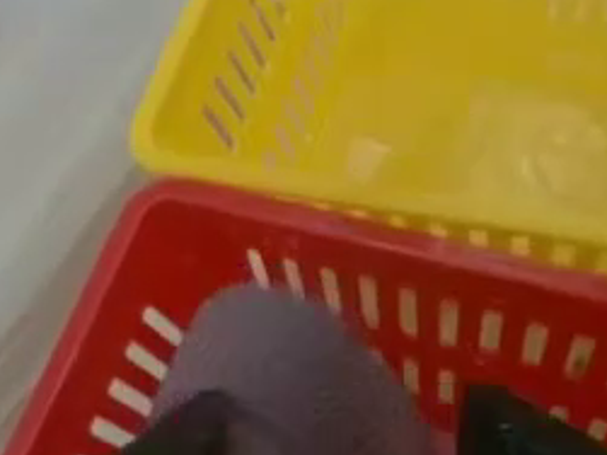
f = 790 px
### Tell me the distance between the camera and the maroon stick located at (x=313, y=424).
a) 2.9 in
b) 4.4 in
b

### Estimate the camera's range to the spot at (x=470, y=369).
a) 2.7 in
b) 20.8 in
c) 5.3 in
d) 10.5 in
c

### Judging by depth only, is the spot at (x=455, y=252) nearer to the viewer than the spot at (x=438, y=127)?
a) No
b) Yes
b

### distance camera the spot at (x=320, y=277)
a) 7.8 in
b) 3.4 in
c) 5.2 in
c

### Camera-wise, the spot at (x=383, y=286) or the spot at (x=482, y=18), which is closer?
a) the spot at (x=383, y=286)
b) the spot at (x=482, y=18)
a

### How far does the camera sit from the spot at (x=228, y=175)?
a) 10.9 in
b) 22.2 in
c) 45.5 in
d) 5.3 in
d

